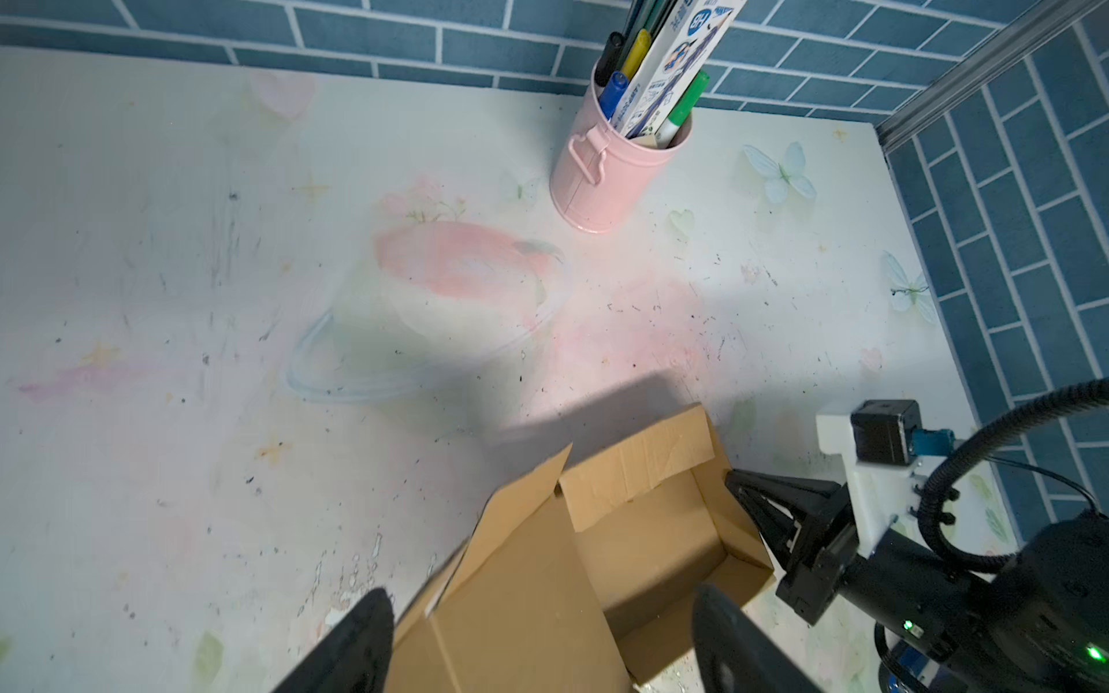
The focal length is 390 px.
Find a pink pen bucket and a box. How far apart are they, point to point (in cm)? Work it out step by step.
Pink pen bucket: pixel (606, 169), depth ≈ 34.1 cm
Box: pixel (610, 581), depth ≈ 35.1 cm
Gap across the image ≈ 34.2 cm
Depth gap = 35.1 - 34.1 = 1.0 cm
Total distance = √(gap across the image² + depth gap²) = √(34.2² + 1.0²) = 34.2 cm
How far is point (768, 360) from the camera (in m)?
0.46
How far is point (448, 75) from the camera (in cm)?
42.2
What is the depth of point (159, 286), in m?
0.31
